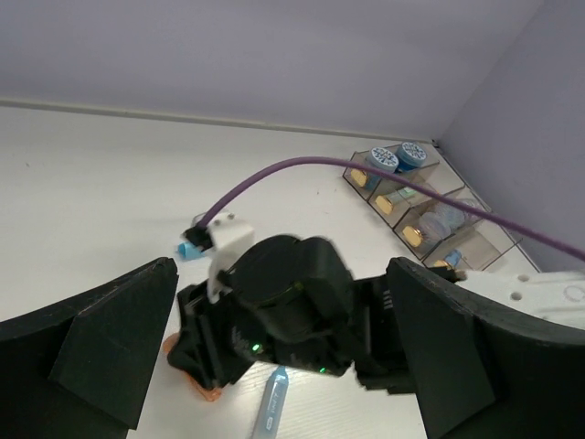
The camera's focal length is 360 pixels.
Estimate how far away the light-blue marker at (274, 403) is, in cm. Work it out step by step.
Real size ≈ 2.4 cm
Endpoints: (261, 400), (282, 406)
Size in the image = √((282 - 261)² + (406 - 400)²) = 22 px
Depth = focal length × real size / size in the image = 360 × 2.4 / 22 = 39.3 cm
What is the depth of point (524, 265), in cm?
76.1
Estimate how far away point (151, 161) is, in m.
0.59
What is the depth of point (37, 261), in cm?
41.6
